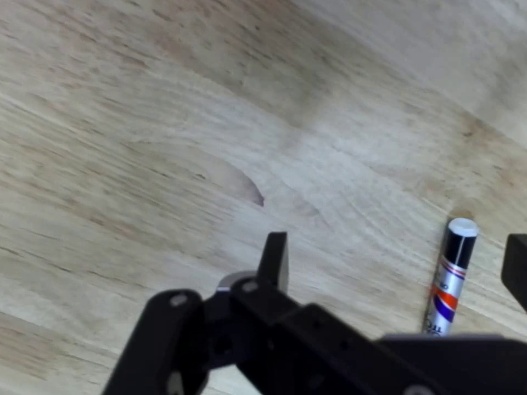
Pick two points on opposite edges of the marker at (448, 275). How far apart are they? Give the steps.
Actual span ~ 1.6 cm
Opposite edges: (436, 272), (464, 280)
Apparent span = sqrt((464 - 436)**2 + (280 - 272)**2) = 29 px
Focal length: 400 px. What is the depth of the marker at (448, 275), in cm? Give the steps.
Distance = focal length * actual span / apparent span = 400 * 1.6 / 29 = 22.1 cm
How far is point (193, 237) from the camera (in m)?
0.24
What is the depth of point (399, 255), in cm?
24.5
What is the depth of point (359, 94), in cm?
20.3
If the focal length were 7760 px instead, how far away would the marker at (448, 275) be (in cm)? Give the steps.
Distance = focal length * actual span / apparent span = 7760 * 1.6 / 29 = 428.1 cm
